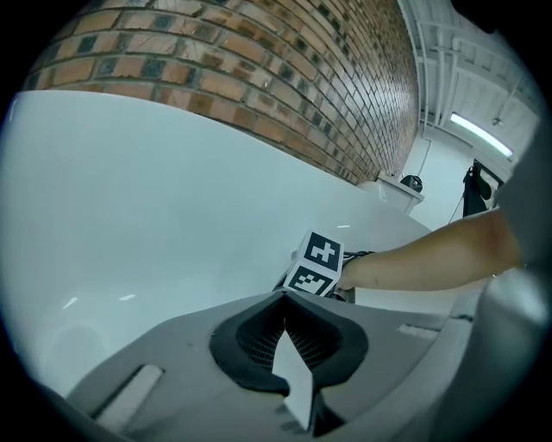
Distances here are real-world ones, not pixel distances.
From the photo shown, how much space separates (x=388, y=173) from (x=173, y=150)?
2084 mm

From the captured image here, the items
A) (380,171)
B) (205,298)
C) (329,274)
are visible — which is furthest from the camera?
(380,171)

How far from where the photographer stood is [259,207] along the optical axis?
1.169 feet

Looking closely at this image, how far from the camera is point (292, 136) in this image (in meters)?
0.380

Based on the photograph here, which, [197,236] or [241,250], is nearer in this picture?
[197,236]

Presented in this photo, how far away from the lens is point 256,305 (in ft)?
0.271

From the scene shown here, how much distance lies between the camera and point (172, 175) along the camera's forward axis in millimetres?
201

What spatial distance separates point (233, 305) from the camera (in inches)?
3.17

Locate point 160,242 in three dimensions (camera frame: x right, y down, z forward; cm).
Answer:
(-25.7, 4.5, 22.6)

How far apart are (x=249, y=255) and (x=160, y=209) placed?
25.8 centimetres

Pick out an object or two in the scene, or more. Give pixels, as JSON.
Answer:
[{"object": "white fixture", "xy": [398, 192]}, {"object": "brick wall", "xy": [259, 69]}]

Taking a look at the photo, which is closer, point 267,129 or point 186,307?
point 186,307

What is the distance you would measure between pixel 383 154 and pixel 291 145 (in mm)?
1105

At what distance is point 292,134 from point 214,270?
475 millimetres

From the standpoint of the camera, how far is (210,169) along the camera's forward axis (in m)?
0.243

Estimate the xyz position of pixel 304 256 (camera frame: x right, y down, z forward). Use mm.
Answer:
(29, 39, 139)

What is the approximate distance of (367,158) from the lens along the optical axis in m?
0.769

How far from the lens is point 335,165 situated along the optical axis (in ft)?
1.973
